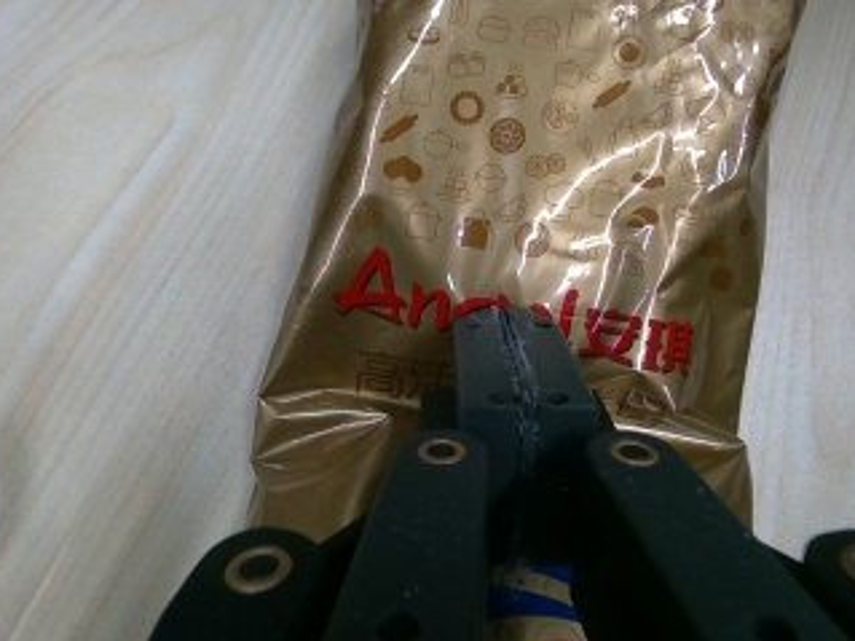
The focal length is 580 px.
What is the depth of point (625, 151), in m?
0.098
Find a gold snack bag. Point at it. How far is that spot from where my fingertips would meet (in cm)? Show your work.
Where the fingertips would meet: at (500, 360), depth ≈ 11.4 cm
Gold snack bag: at (542, 181), depth ≈ 9.7 cm
Ahead = object depth − fingertip depth = 9.7 − 11.4 = -1.7 cm
Right of the fingertips ≈ 0.6 cm
Down from the fingertips ≈ -3.1 cm
Distance = √(ahead² + right² + down²) = √((-1.7)² + 0.6² + (-3.1)²) = 3.6 cm
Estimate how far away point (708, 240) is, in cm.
9.7
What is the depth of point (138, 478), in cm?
10.9
